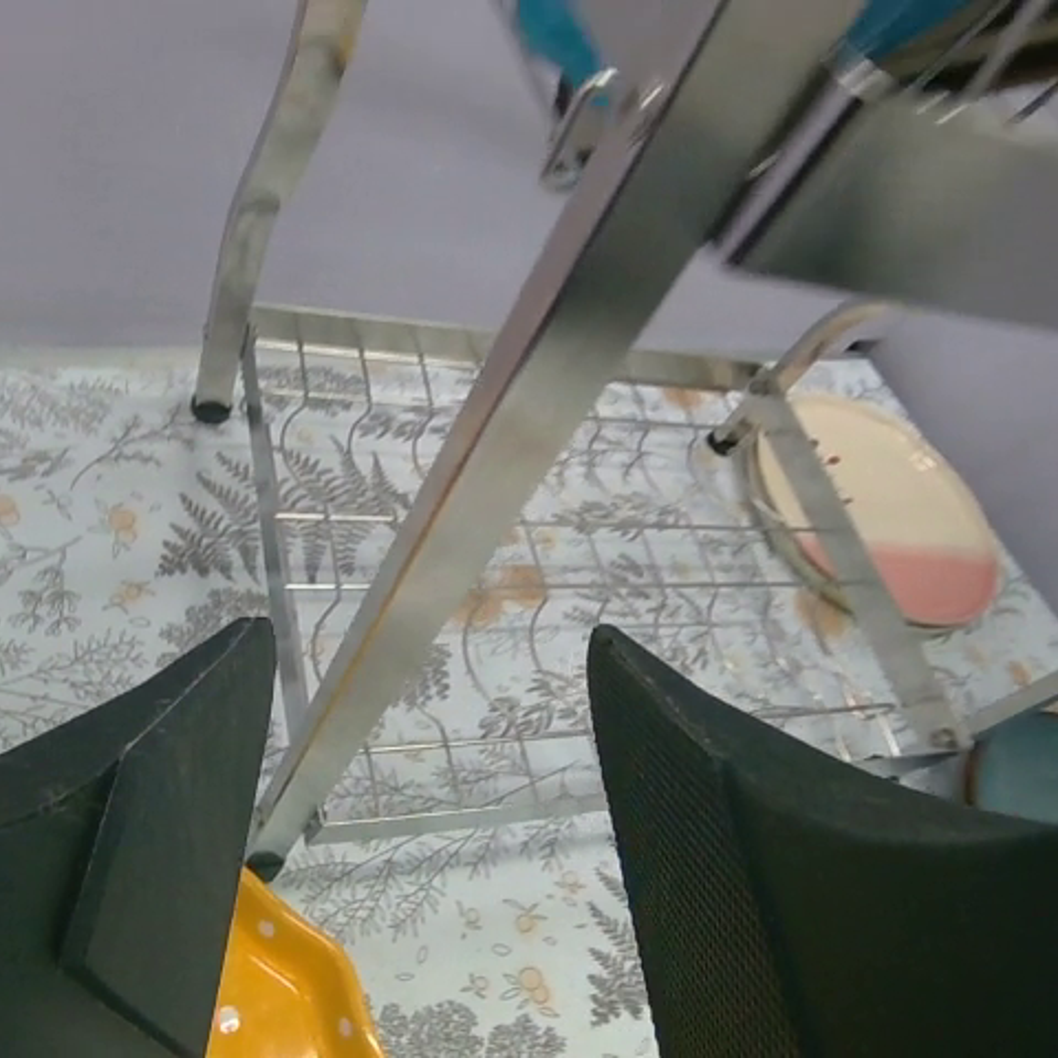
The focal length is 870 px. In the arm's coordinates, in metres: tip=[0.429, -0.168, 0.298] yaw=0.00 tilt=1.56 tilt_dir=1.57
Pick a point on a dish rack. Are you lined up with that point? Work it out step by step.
Dish rack: pixel (878, 188)
Where the gripper would land, going straight down: (199, 976)
Offset right in the picture ≈ 0.037 m
Offset up in the picture ≈ 0.034 m
Picture right, in the arm's axes = (cos(yaw), sin(yaw)) = (cos(0.00), sin(0.00)) = (1.000, 0.000)
Picture up, in the arm's axes = (-sin(yaw), cos(yaw)) = (0.000, 1.000)
Move = offset right · picture right + offset up · picture up = 0.037 · (1.000, 0.000) + 0.034 · (0.000, 1.000) = (0.037, 0.034) m
Goal = tip + move = (0.429, -0.168) + (0.037, 0.034) = (0.466, -0.134) m
Length of the move = √(0.037² + 0.034²) = 0.050 m
Lined up (within 0.02 m)? 0.050 ≥ 0.02, so no
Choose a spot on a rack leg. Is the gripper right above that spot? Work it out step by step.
Rack leg: pixel (300, 111)
Where the gripper would land, going straight down: (199, 976)
Offset right in the picture ≈ -0.039 m (measured in the arm's xy plane; from this camera angle, the point appears right of the landing spot)
Offset up in the picture ≈ 0.253 m
Picture right, in the arm's axes = (cos(yaw), sin(yaw)) = (cos(0.00), sin(0.00)) = (1.000, 0.000)
Picture up, in the arm's axes = (-sin(yaw), cos(yaw)) = (0.000, 1.000)
Move = offset right · picture right + offset up · picture up = -0.039 · (1.000, 0.000) + 0.253 · (0.000, 1.000) = (-0.039, 0.253) m
Goal = tip + move = (0.429, -0.168) + (-0.039, 0.253) = (0.390, 0.085) m
Length of the move = √((-0.039)² + 0.253²) = 0.256 m
Lined up (within 0.02 m)? 0.256 ≥ 0.02, so no
